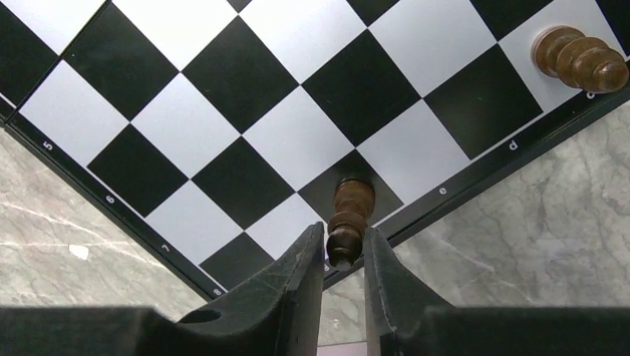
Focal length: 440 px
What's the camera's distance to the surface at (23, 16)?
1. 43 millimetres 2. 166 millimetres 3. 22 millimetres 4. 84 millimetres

2.

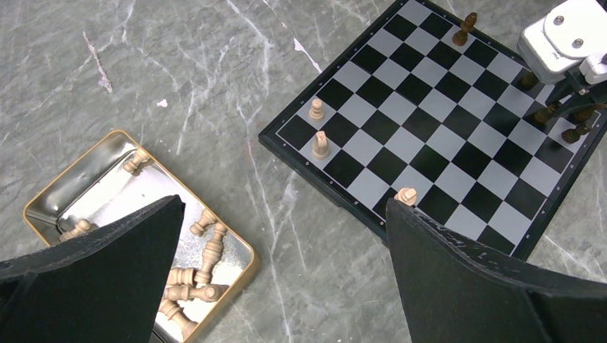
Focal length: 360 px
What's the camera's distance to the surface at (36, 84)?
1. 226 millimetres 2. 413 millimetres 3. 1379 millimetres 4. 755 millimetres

2.

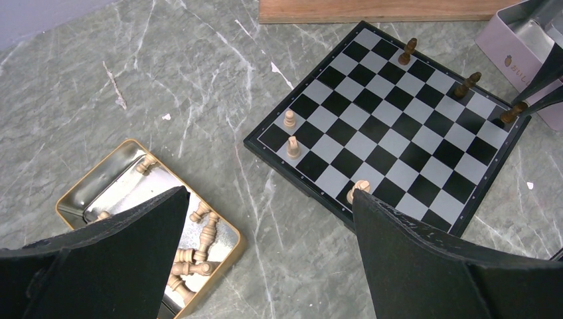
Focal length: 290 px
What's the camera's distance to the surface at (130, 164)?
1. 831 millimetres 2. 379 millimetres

2.

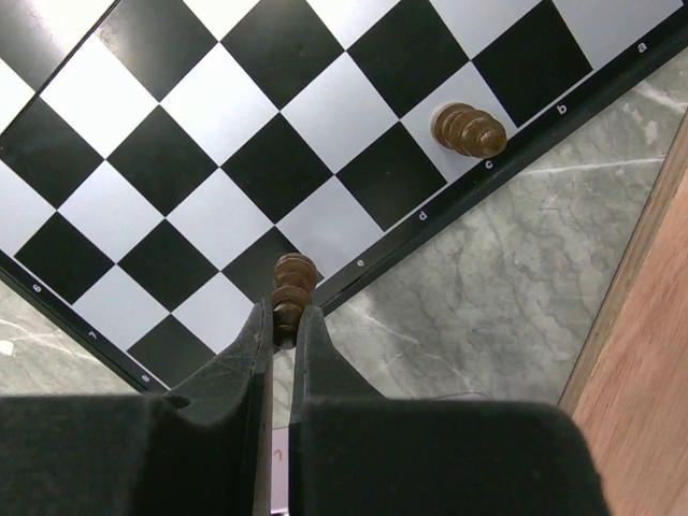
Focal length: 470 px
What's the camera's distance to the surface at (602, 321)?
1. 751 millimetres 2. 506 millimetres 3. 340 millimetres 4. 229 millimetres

4.

